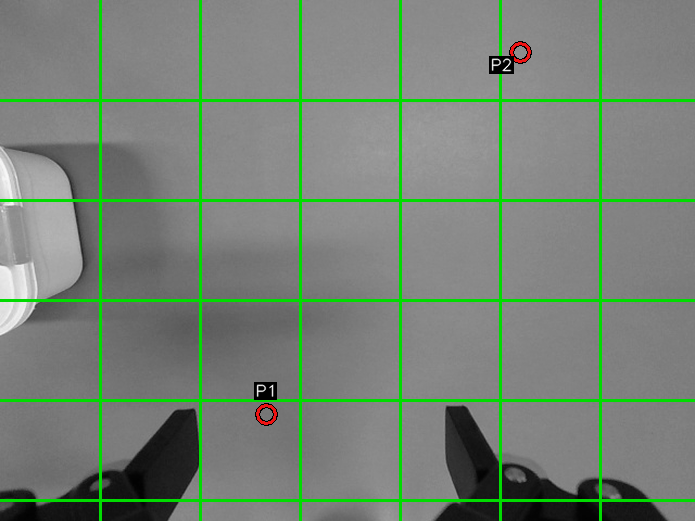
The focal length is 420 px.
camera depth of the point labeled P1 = 661mm
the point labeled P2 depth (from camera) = 557mm
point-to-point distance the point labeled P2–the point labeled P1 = 641mm
